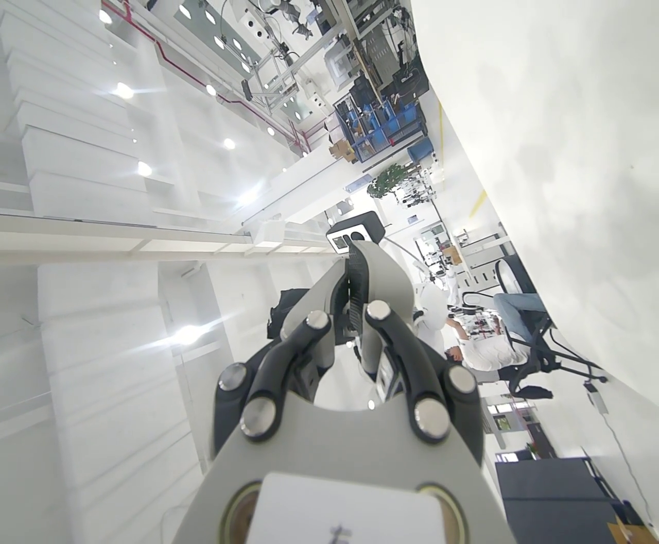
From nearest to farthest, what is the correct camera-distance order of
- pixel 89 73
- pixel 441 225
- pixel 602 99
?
pixel 602 99
pixel 89 73
pixel 441 225

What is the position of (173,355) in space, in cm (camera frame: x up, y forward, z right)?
(-176.3, 401.7, -307.8)

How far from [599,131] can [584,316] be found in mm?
221

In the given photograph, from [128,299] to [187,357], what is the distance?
1.378 m

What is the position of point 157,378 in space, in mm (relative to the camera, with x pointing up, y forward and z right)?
(-2017, 3739, -3122)

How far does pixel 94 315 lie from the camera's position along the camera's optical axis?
3.388m

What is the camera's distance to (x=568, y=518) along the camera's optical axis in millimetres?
2829

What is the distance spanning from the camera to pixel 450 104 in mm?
407

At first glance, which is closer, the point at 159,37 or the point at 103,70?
the point at 103,70

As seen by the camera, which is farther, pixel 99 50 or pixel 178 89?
pixel 178 89

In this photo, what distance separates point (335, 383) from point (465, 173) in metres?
5.467

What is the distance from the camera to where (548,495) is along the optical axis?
10.301 feet

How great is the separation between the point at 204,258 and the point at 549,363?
5.519 metres

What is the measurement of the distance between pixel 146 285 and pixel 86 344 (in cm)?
105.3

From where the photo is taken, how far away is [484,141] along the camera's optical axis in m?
0.324

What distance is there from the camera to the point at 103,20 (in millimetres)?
3715

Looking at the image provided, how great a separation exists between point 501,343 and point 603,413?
1.325 metres

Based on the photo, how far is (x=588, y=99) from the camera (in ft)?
0.444

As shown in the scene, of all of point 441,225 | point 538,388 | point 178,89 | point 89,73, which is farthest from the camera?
point 441,225

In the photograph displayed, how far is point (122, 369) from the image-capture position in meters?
3.456

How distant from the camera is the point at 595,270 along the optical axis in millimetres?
202

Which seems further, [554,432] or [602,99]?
[554,432]

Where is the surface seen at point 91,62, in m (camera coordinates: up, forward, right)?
(3.049, 3.607, -4.103)
